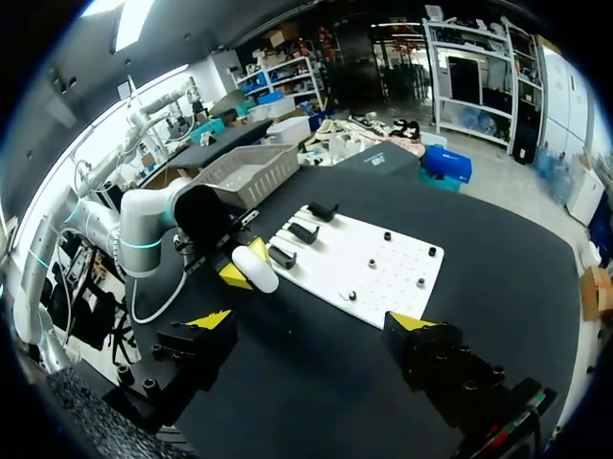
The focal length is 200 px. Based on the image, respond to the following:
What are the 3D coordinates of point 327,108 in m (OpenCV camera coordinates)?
(0.296, -2.393, 3.094)

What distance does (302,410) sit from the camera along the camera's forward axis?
0.615 ft

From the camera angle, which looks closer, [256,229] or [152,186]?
[256,229]

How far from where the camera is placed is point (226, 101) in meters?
3.18

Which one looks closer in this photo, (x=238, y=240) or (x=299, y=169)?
(x=238, y=240)

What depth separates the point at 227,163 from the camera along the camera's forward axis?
709 mm

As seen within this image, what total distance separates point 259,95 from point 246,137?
3544 millimetres

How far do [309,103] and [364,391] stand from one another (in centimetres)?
383.7

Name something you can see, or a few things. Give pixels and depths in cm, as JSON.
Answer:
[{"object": "case", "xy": [255, 269], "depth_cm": 18.3}, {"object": "board", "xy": [383, 278], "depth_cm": 27.8}, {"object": "basket", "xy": [279, 168], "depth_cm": 52.8}]

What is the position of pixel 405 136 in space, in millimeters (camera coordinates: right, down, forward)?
(584, -642, 1027)

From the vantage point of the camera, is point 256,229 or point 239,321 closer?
point 239,321

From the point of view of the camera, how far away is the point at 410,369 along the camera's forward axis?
71 millimetres

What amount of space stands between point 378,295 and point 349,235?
0.12m

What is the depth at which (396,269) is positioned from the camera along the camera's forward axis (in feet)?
0.92

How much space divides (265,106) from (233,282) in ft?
9.12

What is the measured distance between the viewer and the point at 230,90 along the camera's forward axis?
3.67 metres

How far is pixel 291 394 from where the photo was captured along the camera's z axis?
0.676ft

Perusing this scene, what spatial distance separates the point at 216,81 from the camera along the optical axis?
3299 millimetres
